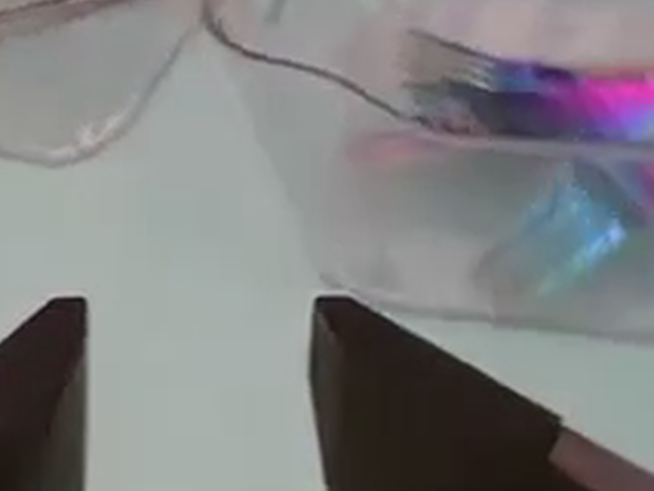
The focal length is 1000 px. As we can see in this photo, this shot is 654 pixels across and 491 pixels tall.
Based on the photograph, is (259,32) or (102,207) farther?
(259,32)

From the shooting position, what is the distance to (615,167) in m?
0.322

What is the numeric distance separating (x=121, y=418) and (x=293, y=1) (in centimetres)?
19.5

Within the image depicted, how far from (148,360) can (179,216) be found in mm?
59

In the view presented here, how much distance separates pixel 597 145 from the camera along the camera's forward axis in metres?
0.326

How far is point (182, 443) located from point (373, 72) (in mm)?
158

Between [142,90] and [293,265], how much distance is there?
109 mm

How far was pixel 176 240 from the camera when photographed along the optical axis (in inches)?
13.38

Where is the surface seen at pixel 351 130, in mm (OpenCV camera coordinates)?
(7, -41, 360)

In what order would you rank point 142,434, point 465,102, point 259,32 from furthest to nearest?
point 259,32
point 465,102
point 142,434

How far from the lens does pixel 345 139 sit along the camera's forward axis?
0.358 meters

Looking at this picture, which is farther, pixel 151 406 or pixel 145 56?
pixel 145 56

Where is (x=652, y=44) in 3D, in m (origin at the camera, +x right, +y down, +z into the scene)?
(0.108, -0.070, 0.367)

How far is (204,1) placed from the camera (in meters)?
0.416

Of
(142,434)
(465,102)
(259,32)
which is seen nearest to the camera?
(142,434)

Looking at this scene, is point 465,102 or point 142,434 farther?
point 465,102

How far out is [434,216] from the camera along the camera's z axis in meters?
0.332

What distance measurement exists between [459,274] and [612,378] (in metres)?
0.051

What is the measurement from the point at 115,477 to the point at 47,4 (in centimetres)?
23.2

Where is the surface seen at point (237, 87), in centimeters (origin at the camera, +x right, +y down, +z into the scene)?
(-3.5, -6.1, 38.3)

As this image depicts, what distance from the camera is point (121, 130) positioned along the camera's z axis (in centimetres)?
37.7

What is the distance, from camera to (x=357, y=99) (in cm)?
36.8

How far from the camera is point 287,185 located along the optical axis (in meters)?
0.348
